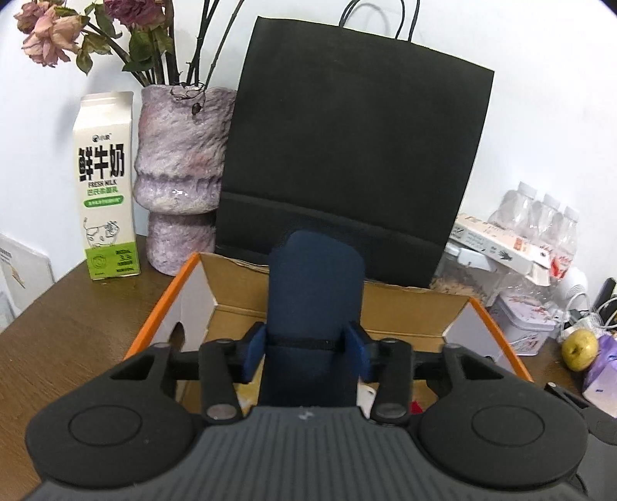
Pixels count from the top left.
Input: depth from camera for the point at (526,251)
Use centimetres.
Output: About 27.2 centimetres.
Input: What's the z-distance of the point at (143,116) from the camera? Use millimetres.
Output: About 259 millimetres.
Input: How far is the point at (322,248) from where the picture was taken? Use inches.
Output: About 5.9 inches.
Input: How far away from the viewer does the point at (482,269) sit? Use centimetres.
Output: About 31.3 centimetres.
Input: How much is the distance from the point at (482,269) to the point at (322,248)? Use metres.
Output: About 0.268 metres.
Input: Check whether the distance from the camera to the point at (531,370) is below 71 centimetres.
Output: Yep.
